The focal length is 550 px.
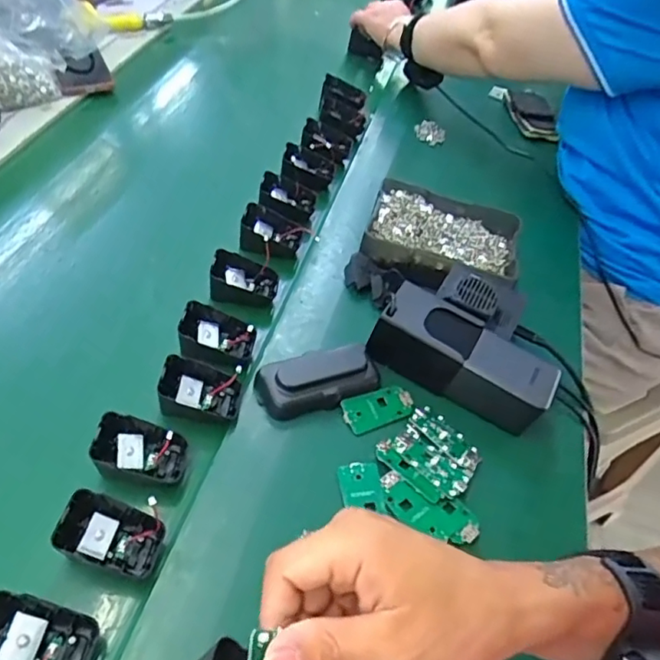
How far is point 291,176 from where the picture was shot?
66.2cm

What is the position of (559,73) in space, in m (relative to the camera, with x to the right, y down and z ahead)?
(0.291, -0.328, 0.750)

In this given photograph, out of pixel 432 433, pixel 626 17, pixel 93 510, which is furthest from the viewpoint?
pixel 626 17

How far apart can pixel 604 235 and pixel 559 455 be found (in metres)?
0.37

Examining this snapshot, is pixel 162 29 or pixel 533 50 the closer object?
pixel 533 50

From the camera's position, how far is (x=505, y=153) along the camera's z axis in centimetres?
82.1

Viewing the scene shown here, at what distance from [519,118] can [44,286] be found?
0.74 m

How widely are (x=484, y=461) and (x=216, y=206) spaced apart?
43.2 cm

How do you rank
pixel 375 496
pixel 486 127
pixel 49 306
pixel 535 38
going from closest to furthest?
pixel 375 496, pixel 49 306, pixel 535 38, pixel 486 127

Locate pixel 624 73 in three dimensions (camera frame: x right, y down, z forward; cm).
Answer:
(33.1, -29.0, 67.3)

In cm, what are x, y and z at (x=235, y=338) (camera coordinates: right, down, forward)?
(-8.9, 0.8, 50.7)

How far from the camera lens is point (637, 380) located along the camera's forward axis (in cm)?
82.0

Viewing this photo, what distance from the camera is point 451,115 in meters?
0.85

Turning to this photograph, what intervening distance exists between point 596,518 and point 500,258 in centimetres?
81.2

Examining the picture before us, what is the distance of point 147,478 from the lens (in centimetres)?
39.8

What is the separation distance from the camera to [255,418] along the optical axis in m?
0.46

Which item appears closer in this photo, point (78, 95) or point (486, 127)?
point (78, 95)

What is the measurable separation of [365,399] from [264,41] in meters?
0.88

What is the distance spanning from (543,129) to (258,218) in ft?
1.68

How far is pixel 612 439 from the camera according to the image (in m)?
0.88

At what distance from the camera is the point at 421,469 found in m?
0.45

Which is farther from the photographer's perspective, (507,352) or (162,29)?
(162,29)

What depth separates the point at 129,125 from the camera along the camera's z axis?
2.587 ft
